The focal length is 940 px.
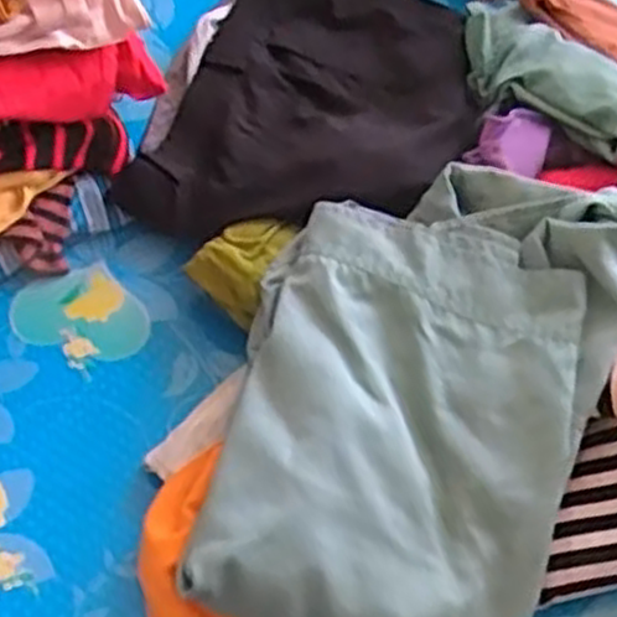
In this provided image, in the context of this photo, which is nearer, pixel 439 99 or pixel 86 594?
pixel 86 594

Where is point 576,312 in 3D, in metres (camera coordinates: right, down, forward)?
(0.189, 0.003, 0.665)

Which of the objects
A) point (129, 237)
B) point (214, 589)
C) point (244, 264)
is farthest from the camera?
point (129, 237)

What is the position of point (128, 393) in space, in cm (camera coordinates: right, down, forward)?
(-14.1, 6.6, 73.6)

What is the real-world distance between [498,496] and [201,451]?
0.685 ft

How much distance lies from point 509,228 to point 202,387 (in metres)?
0.265

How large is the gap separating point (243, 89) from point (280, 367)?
0.363 meters

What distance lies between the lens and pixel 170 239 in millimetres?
814

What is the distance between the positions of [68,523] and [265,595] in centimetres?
17.3

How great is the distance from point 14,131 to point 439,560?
45.2 centimetres

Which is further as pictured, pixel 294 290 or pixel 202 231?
pixel 202 231

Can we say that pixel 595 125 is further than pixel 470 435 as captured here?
Yes

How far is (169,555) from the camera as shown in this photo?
62.0 centimetres

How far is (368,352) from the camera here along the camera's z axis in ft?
2.156

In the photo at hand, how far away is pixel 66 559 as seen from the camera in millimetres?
664

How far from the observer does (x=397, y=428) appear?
64.1 centimetres

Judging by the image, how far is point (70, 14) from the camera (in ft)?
2.225

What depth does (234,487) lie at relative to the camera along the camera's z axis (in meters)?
0.605

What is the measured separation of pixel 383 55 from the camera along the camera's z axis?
93.3 centimetres

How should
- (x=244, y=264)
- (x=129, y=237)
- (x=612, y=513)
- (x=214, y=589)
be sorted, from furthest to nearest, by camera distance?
(x=129, y=237) > (x=244, y=264) > (x=612, y=513) > (x=214, y=589)

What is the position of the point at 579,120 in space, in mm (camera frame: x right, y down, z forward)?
(216, -150, 752)

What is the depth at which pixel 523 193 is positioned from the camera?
0.715 meters

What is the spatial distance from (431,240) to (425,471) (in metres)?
0.172
